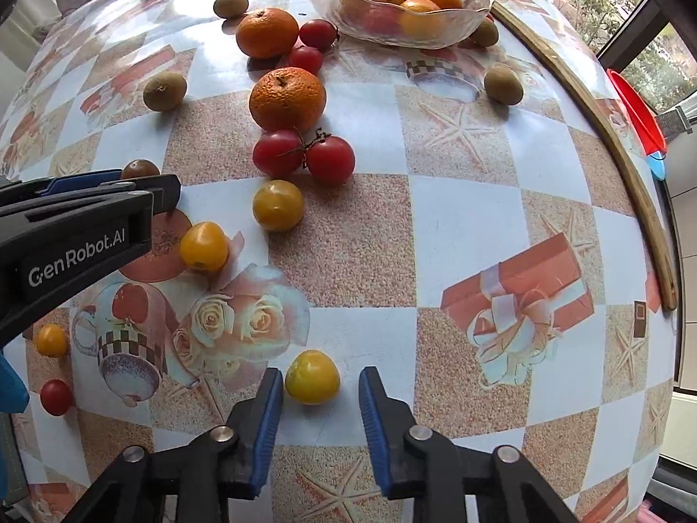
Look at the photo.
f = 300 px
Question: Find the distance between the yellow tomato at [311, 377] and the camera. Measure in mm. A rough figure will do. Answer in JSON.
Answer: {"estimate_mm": 111}

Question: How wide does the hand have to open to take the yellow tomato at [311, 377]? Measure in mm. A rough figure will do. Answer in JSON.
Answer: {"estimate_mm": 21}

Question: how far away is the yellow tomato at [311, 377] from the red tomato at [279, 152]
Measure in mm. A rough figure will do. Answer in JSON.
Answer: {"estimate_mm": 94}

